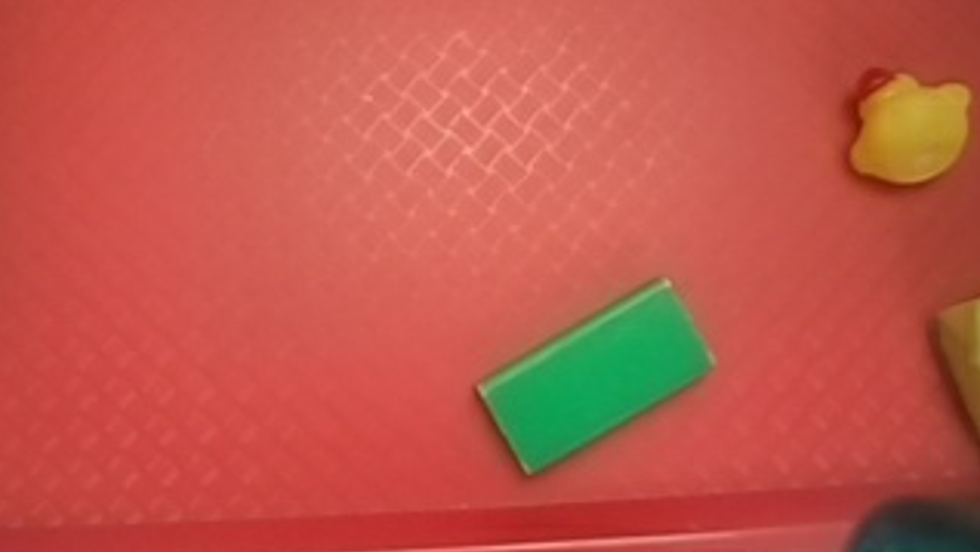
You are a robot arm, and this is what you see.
Suppose a robot drags the tray seen at (306,152) a little to the right. Relative to the image, is that away from the centre or toward the centre?
Answer:
toward the centre
I want a half-size crop that includes the part of the tray seen at (306,152). Which half do I discard, right or left?
Answer:
right
